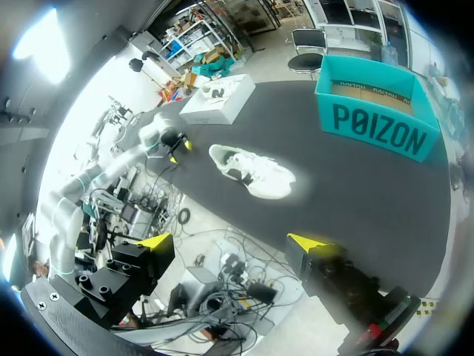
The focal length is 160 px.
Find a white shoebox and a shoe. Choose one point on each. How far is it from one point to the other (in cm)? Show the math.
White shoebox: at (196, 107), depth ~ 90.7 cm
Shoe: at (265, 179), depth ~ 40.3 cm
Gap in the image plane ~ 55.9 cm
Depth gap = 90.7 - 40.3 = 50.4 cm
Distance = sqrt(gap in the image plane**2 + depth gap**2) = sqrt(55.9**2 + 50.4**2) = 75.3 cm
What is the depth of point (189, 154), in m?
0.772
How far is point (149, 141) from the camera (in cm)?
76.6
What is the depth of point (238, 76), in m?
0.699
